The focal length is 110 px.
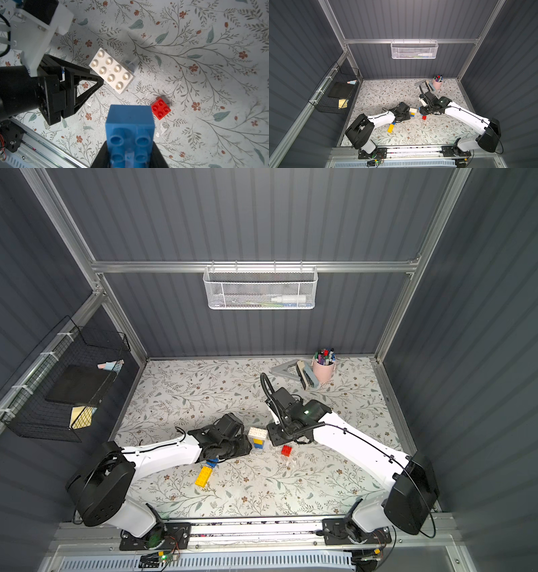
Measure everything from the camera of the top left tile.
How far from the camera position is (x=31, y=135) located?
29.4 cm

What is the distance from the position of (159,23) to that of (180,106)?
6.86 inches

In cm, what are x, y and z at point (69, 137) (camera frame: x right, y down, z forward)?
(-17.1, 13.2, 27.3)

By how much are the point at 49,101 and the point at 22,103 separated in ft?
0.091

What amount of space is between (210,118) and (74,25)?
1.214ft

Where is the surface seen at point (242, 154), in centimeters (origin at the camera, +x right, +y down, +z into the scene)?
(22.0, 13.4, 22.3)

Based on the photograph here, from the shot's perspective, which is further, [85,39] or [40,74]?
[85,39]

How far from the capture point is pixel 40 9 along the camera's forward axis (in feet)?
0.343

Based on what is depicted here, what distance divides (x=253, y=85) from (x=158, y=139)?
21.5 cm

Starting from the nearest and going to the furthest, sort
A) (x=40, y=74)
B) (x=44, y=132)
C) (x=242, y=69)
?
(x=40, y=74) → (x=242, y=69) → (x=44, y=132)

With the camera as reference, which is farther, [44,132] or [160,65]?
[44,132]

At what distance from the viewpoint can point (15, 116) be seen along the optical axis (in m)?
0.294

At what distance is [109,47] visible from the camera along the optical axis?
25.2 cm

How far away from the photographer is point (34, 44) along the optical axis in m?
0.118

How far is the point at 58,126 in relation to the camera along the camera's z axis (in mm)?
277

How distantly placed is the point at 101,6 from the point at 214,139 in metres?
0.373

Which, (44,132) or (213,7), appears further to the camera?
(44,132)

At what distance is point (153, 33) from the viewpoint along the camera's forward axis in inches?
9.36

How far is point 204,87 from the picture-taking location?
0.229m

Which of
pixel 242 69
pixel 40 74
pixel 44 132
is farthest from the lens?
pixel 44 132

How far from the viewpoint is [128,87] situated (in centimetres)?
24.9

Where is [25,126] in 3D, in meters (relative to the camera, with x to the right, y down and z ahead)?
(-0.312, 0.114, 0.292)

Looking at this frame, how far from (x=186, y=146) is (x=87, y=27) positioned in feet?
1.121
